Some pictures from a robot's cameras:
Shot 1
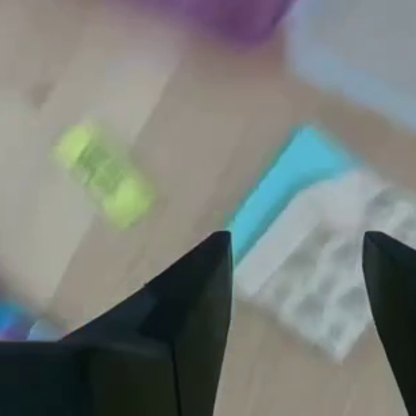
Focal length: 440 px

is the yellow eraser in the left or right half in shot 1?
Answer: Left.
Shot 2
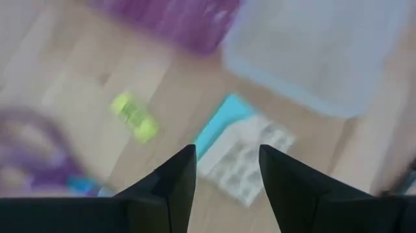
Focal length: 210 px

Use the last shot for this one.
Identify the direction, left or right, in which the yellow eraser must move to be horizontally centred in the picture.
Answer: Right.
